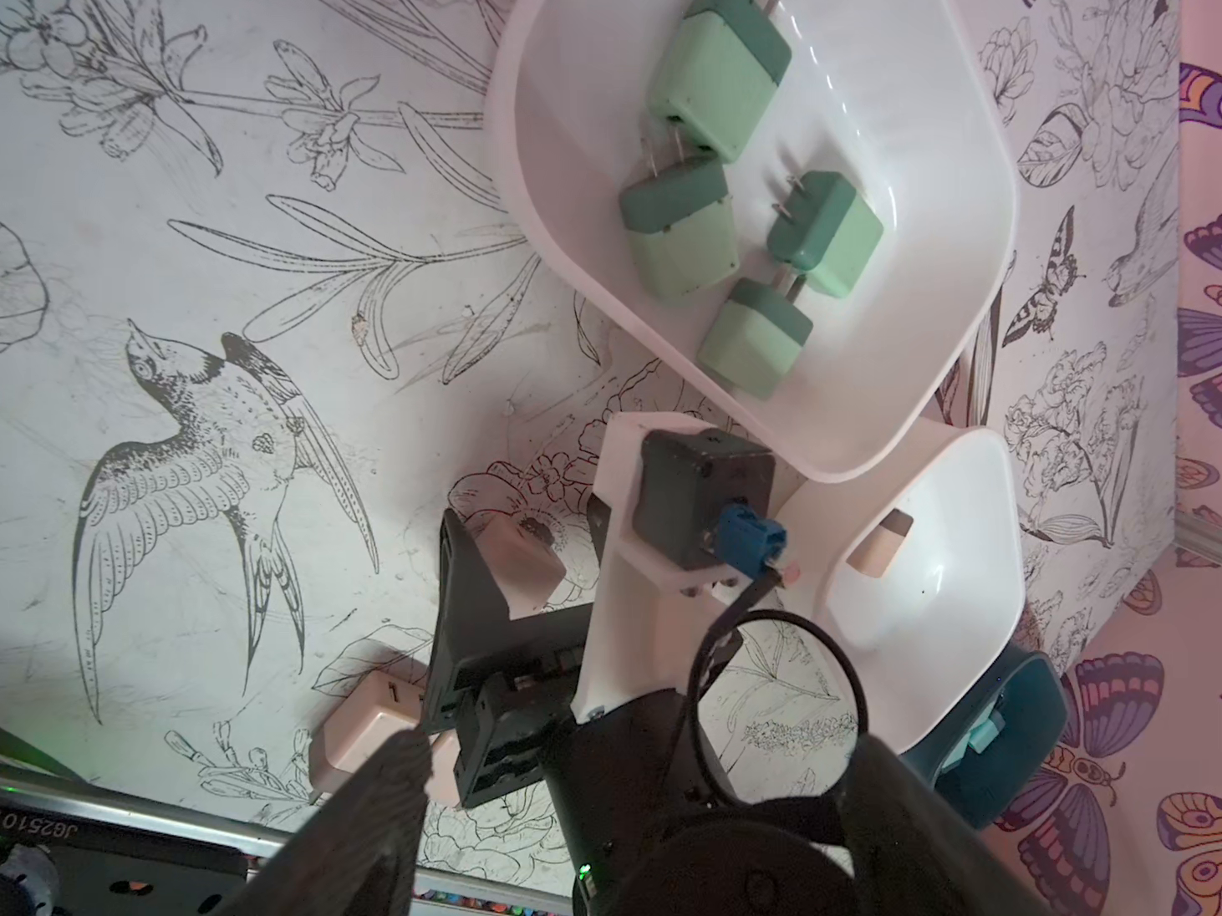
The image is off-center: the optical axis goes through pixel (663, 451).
Prompt: Find the teal plug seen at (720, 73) in the camera frame (x right, y down, z forward) and report its coordinates in inches.
Response: (1.2, -5.3, 8.5)

